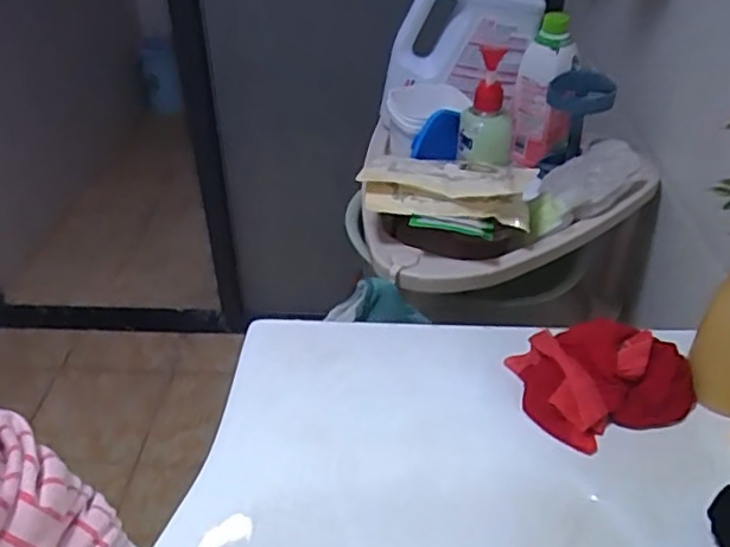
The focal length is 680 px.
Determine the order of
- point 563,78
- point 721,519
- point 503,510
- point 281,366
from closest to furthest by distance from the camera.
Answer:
1. point 721,519
2. point 503,510
3. point 281,366
4. point 563,78

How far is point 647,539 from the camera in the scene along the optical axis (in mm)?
442

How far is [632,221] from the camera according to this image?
2.680ft

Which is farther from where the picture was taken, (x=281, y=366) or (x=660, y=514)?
(x=281, y=366)

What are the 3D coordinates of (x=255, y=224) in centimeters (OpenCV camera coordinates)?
(-31.9, -14.1, 199.5)

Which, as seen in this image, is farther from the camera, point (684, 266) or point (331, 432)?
point (684, 266)

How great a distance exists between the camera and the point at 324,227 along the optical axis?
1.86m

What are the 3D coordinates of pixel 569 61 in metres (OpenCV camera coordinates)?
(0.246, -0.255, 0.829)

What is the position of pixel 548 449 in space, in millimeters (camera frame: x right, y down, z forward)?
(137, 131, 505)

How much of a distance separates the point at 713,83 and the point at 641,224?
0.18 metres

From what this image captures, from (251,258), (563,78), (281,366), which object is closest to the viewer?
(281,366)

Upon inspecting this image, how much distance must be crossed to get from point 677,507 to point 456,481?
0.482 feet

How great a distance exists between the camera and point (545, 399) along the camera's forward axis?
0.52 metres

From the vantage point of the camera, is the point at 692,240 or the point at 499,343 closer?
the point at 499,343

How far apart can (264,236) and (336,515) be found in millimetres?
1561

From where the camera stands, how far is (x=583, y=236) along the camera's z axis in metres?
0.74

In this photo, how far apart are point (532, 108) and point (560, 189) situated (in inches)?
5.77

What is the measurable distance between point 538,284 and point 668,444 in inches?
11.73

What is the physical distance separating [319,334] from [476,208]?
0.672ft

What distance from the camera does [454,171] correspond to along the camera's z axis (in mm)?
696

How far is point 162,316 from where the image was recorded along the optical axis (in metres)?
2.07

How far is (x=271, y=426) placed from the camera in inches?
20.42

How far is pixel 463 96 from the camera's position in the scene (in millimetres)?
886
